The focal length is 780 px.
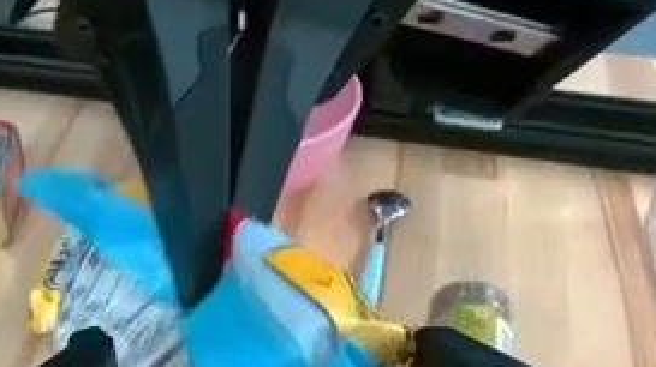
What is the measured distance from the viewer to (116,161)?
0.57m

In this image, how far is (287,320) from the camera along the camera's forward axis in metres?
0.12

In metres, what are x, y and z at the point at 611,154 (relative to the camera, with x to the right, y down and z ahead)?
(0.204, -0.020, 0.611)

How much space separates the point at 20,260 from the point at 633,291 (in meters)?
0.38

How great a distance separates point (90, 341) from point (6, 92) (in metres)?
0.59

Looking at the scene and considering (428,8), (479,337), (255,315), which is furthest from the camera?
(479,337)

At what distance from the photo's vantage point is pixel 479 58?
0.726 ft

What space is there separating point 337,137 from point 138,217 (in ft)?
1.18

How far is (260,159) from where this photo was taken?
0.15 m

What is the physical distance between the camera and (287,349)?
0.365 feet

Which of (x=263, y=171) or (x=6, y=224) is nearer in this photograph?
(x=263, y=171)

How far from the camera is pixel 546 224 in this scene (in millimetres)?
555

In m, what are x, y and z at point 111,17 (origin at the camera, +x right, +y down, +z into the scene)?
(-0.045, -0.034, 0.160)

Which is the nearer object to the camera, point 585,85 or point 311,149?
point 311,149

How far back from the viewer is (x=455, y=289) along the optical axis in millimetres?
436

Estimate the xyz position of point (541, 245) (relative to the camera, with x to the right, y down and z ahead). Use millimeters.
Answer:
(137, 42, 536)

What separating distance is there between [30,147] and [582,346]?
0.40m

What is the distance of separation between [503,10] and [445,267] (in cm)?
32.9

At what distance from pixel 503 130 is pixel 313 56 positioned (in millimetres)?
474

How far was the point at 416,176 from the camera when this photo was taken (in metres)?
0.59

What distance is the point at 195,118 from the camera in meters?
0.14

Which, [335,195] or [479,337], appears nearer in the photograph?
[479,337]

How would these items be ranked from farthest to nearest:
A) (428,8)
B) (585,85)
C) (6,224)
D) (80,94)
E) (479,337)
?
(585,85)
(80,94)
(6,224)
(479,337)
(428,8)
